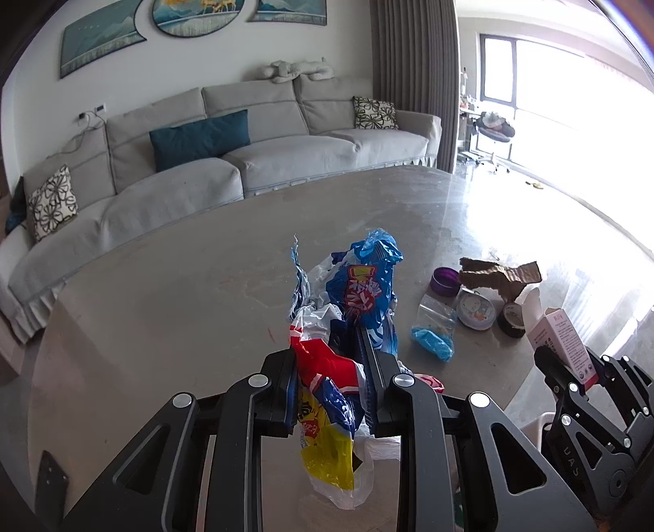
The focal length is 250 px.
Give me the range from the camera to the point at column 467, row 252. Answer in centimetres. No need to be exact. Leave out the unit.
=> 39
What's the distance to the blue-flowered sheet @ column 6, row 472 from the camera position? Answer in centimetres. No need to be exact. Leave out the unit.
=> no blue-flowered sheet in view
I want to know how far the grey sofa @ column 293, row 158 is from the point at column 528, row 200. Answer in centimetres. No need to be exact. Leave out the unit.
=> 221
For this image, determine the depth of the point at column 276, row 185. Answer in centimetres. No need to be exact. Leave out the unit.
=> 123
